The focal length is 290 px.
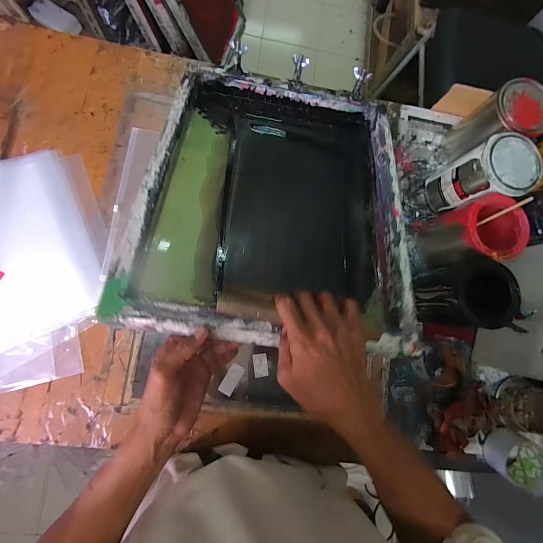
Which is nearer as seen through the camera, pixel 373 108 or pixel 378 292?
pixel 378 292

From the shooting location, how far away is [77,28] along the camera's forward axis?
125.6 centimetres

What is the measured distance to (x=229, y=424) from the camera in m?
0.513

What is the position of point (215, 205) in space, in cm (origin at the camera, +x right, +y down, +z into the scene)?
(-8.9, -10.4, 45.3)

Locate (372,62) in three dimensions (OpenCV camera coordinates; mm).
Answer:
(464, -957, 1305)

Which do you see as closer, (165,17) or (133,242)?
(133,242)

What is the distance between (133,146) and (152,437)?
0.503 m

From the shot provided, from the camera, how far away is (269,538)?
0.243 m

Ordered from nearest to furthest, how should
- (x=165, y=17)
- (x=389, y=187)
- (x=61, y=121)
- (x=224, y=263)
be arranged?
(x=224, y=263) → (x=389, y=187) → (x=61, y=121) → (x=165, y=17)

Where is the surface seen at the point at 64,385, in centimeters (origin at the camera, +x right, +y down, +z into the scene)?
(-35.1, 19.3, 48.4)

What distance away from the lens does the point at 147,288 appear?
0.383 m

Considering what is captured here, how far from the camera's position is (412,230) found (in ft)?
1.957

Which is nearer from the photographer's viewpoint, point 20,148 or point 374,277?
point 374,277

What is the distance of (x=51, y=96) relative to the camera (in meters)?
0.535

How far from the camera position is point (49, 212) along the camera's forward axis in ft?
1.656

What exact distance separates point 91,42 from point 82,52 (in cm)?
2.8

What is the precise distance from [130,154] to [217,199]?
0.230m

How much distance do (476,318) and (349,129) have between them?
42.2cm

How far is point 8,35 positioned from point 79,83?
6.21 inches

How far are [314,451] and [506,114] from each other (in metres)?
0.673

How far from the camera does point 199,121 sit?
520 millimetres

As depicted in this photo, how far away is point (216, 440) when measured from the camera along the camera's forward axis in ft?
1.661

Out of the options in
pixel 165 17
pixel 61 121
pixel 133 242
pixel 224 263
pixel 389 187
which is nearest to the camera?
pixel 133 242
